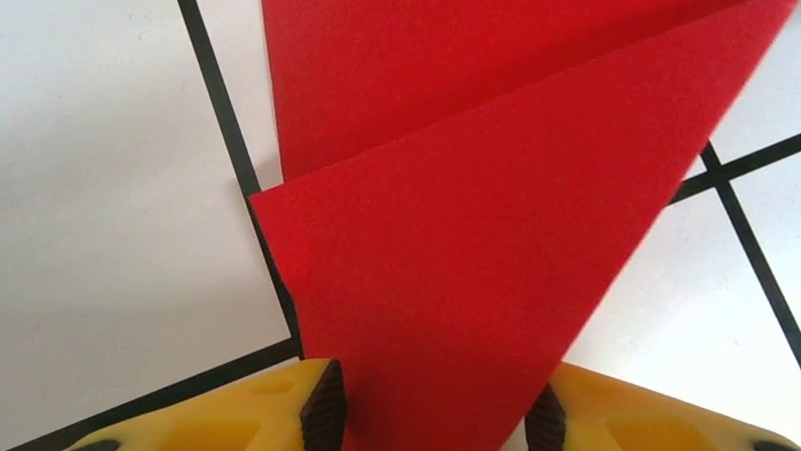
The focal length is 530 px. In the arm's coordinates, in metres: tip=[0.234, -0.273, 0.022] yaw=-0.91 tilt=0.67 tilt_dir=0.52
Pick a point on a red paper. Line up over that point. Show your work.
Red paper: at (511, 50)
Where the gripper would land: (431, 380)
Offset right in the picture: about 0.020 m
Offset up in the picture: about 0.071 m
Picture right, in the arm's axes = (cos(yaw), sin(yaw)) = (cos(-0.91), sin(-0.91)) = (0.614, -0.790)
Picture up, in the arm's axes = (-sin(yaw), cos(yaw)) = (0.790, 0.614)
Move = offset right * picture right + offset up * picture up = 0.020 * (0.614, -0.790) + 0.071 * (0.790, 0.614) = (0.068, 0.028) m
Target = tip + move = (0.234, -0.273) + (0.068, 0.028) = (0.302, -0.245) m
Distance to move = sqrt(0.068^2 + 0.028^2) = 0.074 m
Lined up already (within 0.02 m)? 0.074 >= 0.02, so no
